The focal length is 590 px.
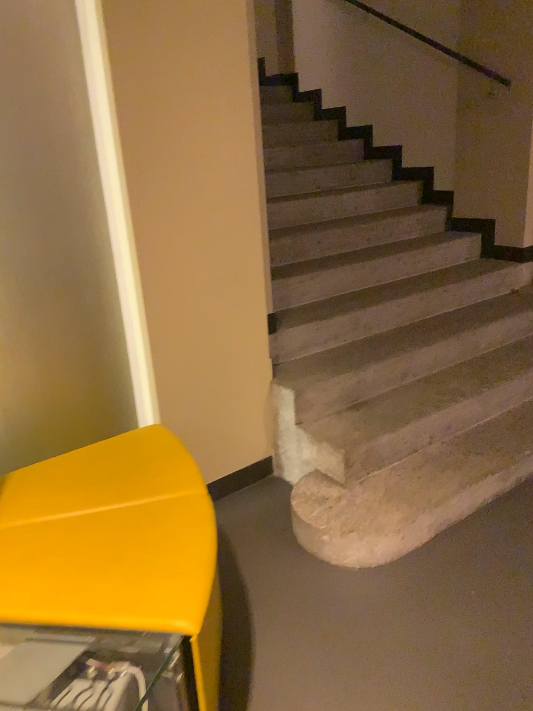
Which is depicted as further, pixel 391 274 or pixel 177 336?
pixel 391 274

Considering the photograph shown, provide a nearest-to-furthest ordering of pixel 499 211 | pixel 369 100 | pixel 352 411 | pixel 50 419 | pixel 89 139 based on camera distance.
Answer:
1. pixel 89 139
2. pixel 50 419
3. pixel 352 411
4. pixel 499 211
5. pixel 369 100

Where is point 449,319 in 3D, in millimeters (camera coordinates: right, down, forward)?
(1019, -156, 3264)

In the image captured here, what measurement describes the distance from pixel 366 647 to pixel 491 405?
136 cm

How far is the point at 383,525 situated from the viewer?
2.09 meters

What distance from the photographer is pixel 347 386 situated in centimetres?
262

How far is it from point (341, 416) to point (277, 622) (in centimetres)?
91

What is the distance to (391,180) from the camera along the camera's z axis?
426 centimetres

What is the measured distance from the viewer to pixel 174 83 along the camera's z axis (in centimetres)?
201

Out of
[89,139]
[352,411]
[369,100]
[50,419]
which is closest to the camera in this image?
[89,139]

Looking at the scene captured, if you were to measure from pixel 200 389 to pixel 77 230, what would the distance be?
29.9 inches

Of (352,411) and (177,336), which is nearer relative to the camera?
(177,336)

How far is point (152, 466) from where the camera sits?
5.97 feet

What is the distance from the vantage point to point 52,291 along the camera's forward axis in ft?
6.78

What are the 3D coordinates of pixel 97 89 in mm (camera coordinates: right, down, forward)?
(-567, -873, 1993)

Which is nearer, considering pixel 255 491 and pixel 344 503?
pixel 344 503

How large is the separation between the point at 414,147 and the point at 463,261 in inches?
42.0

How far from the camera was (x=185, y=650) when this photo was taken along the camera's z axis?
1248 millimetres

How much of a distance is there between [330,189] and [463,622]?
2.91 meters

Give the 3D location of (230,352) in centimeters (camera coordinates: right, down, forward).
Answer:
(-14, 2, 242)

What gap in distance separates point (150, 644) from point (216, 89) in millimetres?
1776

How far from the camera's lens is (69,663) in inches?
48.3

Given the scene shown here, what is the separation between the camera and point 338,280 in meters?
3.24
